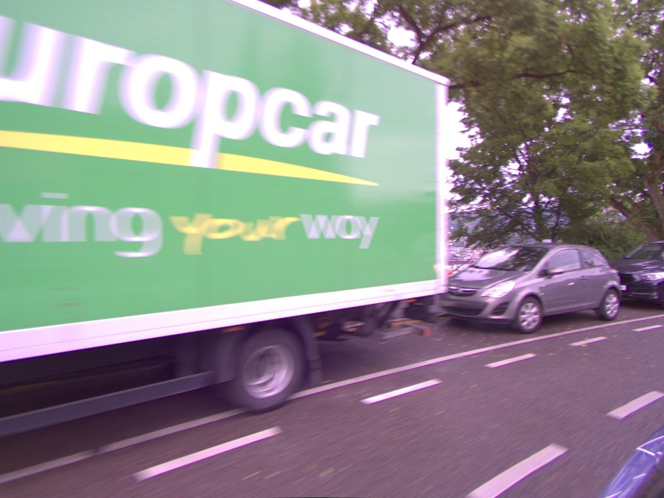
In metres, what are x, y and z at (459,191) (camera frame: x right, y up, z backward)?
(5.40, 2.35, -17.60)

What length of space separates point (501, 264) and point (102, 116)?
8182 millimetres

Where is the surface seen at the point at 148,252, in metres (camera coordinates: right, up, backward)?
(-1.26, -0.02, -2.79)

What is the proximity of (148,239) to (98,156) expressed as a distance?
596mm

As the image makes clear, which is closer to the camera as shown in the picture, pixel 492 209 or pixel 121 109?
pixel 121 109

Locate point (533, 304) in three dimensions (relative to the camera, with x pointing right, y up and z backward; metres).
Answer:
(3.36, -0.89, -7.00)

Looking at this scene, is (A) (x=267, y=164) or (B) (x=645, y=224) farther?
(B) (x=645, y=224)

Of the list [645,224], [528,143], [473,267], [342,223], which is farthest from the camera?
[645,224]

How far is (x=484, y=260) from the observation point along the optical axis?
8499 mm

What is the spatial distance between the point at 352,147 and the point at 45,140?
2.53m

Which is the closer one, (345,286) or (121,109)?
(121,109)

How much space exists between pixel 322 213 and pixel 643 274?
30.7ft

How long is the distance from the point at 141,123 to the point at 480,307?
236 inches

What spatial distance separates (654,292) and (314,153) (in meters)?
9.53

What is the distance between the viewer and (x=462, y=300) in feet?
23.6

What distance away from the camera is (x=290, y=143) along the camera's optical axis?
355cm

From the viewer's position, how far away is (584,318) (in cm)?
816

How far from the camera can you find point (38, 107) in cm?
235

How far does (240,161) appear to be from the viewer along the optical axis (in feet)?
10.6

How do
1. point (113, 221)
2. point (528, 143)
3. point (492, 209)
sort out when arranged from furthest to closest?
1. point (492, 209)
2. point (528, 143)
3. point (113, 221)

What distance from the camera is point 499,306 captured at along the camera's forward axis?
22.7ft

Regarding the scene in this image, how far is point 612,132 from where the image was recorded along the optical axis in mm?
12101

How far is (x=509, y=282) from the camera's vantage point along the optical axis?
6.95 meters
